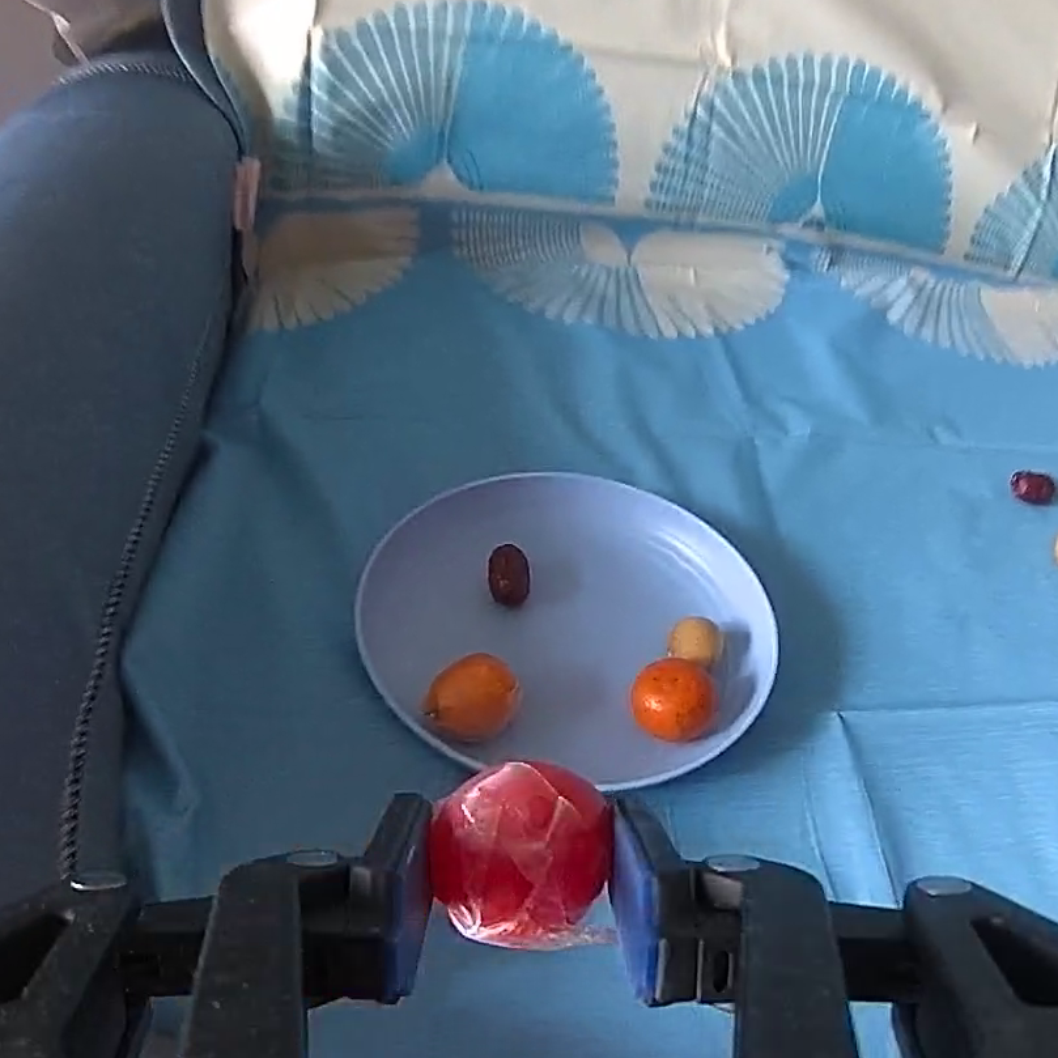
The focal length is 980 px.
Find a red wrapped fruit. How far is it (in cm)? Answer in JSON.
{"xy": [514, 870], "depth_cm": 13.2}
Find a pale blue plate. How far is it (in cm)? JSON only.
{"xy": [423, 549], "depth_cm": 48.7}
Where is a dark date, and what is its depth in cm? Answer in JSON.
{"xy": [508, 576], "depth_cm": 48.0}
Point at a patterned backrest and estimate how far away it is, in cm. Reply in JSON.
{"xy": [684, 39], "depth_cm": 66.2}
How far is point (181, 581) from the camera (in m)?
0.473
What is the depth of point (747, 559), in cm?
53.0
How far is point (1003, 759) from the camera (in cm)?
44.1
